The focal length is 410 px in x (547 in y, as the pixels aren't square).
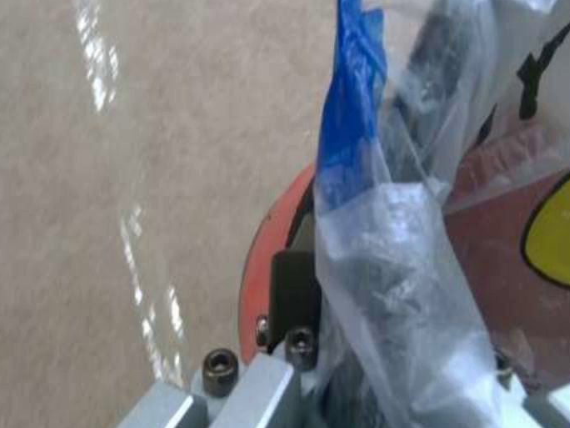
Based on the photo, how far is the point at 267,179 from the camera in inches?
21.55

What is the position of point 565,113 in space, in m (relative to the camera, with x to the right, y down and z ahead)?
(0.088, -0.024, 0.128)

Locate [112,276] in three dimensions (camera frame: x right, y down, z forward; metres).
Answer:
(-0.200, 0.055, 0.471)

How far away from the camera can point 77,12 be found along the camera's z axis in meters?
0.564

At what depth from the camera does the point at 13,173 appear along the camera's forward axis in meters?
0.483

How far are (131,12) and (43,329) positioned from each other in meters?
0.341

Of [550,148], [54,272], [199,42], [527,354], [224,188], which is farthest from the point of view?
[199,42]

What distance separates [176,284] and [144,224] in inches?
2.69

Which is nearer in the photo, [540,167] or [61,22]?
[540,167]

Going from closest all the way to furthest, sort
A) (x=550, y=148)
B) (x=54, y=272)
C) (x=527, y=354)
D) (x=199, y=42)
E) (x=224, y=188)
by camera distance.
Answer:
(x=550, y=148)
(x=527, y=354)
(x=54, y=272)
(x=224, y=188)
(x=199, y=42)

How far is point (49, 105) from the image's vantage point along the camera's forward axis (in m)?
0.518

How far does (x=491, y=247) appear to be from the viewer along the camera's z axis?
6.19 inches

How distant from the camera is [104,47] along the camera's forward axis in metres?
0.558

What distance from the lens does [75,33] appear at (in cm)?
55.4

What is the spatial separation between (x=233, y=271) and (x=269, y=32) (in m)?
0.286

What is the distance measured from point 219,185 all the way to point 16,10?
32.1cm

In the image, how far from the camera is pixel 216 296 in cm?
48.8

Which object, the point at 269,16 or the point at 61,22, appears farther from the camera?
the point at 269,16

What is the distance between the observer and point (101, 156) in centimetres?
51.2

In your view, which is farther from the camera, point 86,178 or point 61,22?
point 61,22

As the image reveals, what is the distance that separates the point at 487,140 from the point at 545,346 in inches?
2.88

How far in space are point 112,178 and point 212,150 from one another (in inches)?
5.01

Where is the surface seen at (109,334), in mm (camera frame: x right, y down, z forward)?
(-196, 101, 451)
